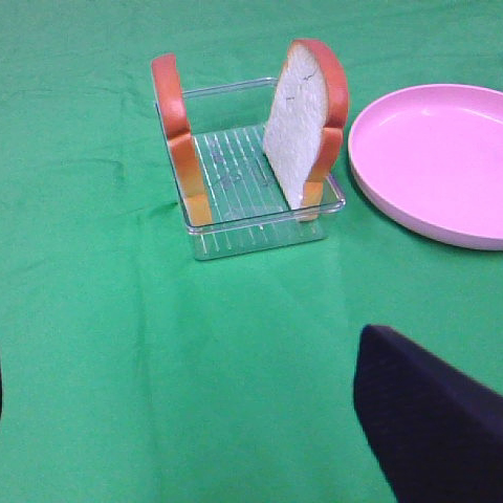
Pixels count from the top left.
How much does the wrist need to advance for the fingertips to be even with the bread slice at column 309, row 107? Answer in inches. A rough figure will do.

13 in

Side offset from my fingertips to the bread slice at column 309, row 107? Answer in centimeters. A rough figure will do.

11 cm right

